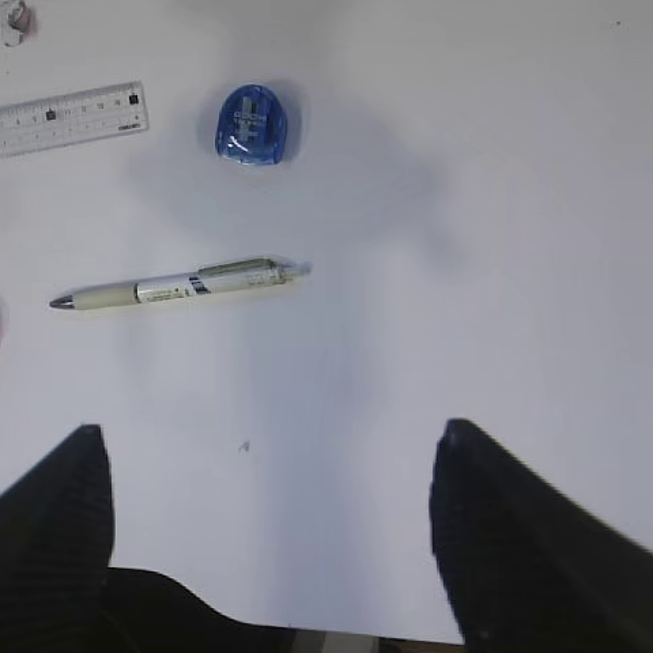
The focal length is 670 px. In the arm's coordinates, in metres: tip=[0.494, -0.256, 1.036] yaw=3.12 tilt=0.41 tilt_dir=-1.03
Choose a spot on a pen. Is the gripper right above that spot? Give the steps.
Pen: at (253, 272)
Where the gripper would land: (359, 310)
Error right in the picture ≈ -0.056 m
Error up in the picture ≈ 0.021 m
Picture right, in the arm's axes = (cos(yaw), sin(yaw)) = (cos(3.12), sin(3.12)) = (-1.000, 0.022)
Picture up, in the arm's axes = (-sin(yaw), cos(yaw)) = (-0.022, -1.000)
Move = error right × picture right + error up × picture up = -0.056 × (-1.000, 0.022) + 0.021 × (-0.022, -1.000) = (0.056, -0.022) m
Goal = tip + move = (0.494, -0.256) + (0.056, -0.022) = (0.550, -0.278) m
Distance to move = √(0.056² + (-0.022)²) = 0.060 m
Lined up (within 0.02 m)? 0.060 ≥ 0.02, so no
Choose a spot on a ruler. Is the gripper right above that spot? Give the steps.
Ruler: at (60, 121)
Where the gripper would land: (359, 310)
Error right in the picture ≈ -0.176 m
Error up in the picture ≈ 0.107 m
Picture right, in the arm's axes = (cos(yaw), sin(yaw)) = (cos(3.12), sin(3.12)) = (-1.000, 0.022)
Picture up, in the arm's axes = (-sin(yaw), cos(yaw)) = (-0.022, -1.000)
Move = error right × picture right + error up × picture up = -0.176 × (-1.000, 0.022) + 0.107 × (-0.022, -1.000) = (0.174, -0.111) m
Goal = tip + move = (0.494, -0.256) + (0.174, -0.111) = (0.668, -0.367) m
Distance to move = √(0.174² + (-0.111)²) = 0.206 m
Lined up (within 0.02 m)? 0.206 ≥ 0.02, so no
